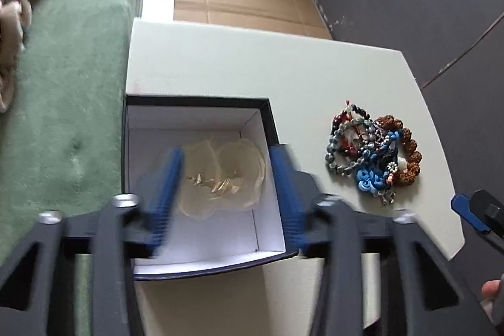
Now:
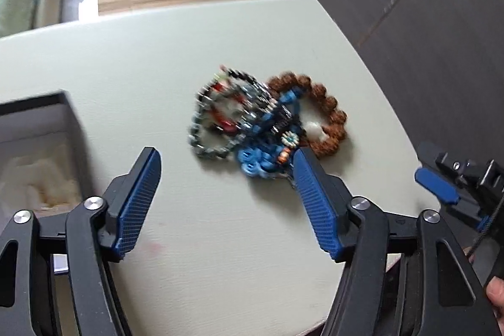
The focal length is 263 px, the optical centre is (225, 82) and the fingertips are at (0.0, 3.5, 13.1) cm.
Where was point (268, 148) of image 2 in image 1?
[378, 172]
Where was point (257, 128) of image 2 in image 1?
[374, 155]
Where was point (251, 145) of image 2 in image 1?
[366, 167]
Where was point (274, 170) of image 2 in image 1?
[381, 189]
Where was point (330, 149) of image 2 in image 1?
[410, 180]
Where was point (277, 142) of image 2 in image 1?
[382, 168]
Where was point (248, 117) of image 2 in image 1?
[368, 145]
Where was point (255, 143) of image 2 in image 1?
[370, 166]
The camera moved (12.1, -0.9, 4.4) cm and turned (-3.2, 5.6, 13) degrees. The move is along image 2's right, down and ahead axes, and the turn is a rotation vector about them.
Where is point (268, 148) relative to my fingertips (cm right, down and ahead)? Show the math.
Match in image 1: (378, 172)
Lens distortion: too large to triangulate
Depth by eye ≈ 21.3 cm
Right of the camera ≈ 3.6 cm
Down from the camera ≈ 5.5 cm
Offset = (right, down, depth) − fingertips = (3.6, 5.5, 21.3) − (0.0, 3.5, 13.1) = (3.6, 2.0, 8.2) cm
Between the fingers? no
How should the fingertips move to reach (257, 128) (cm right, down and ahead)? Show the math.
Match in image 1: (374, 155)
Lens distortion: too large to triangulate
Depth by eye ≈ 21.6 cm
Right of the camera = (x − centre x) × depth / focal length = (257 − 225) × 21.6 / 263 = 2.6 cm
Down from the camera = (y − centre y) × depth / focal length = (128 − 82) × 21.6 / 263 = 3.8 cm
Offset = (right, down, depth) − fingertips = (2.6, 3.8, 21.6) − (0.0, 3.5, 13.1) = (2.6, 0.3, 8.5) cm
Between the fingers? no
